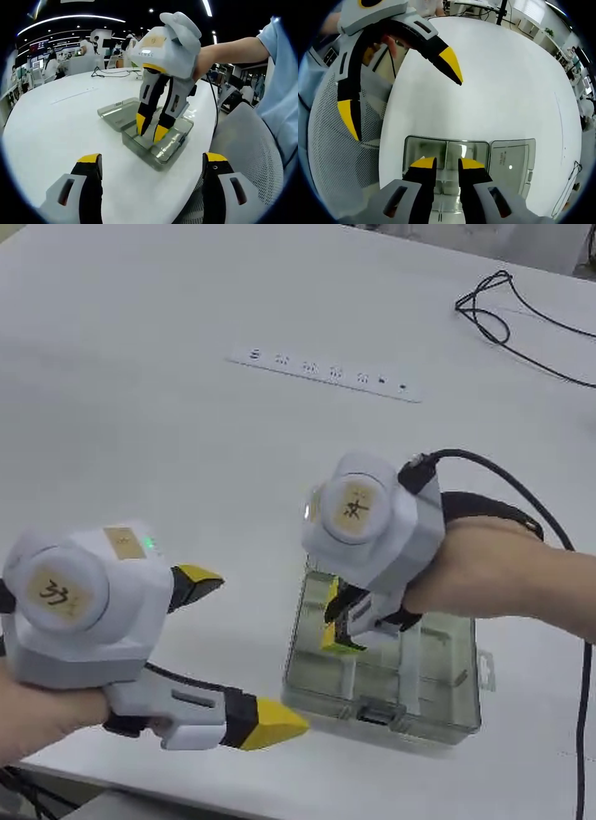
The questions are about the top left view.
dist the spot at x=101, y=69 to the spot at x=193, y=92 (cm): 119.7
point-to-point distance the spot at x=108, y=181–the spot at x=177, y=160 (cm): 15.2
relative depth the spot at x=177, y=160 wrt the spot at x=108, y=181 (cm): 6.7
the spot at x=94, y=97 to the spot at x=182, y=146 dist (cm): 39.5
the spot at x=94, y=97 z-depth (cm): 38.2
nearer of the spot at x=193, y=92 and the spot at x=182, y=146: spot at x=193, y=92
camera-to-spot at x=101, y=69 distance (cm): 100.9
